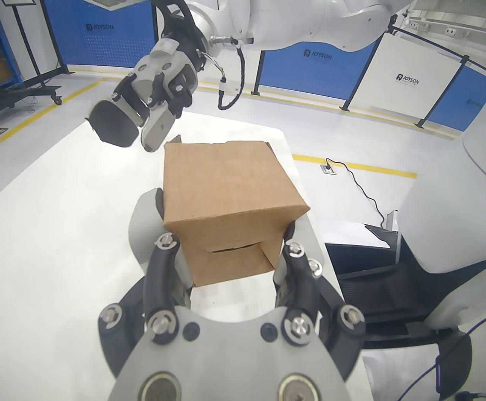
The real width of the cardboard is roughly 0.079 m.
Seen from the camera, the cardboard lies at a depth of 0.096 m.
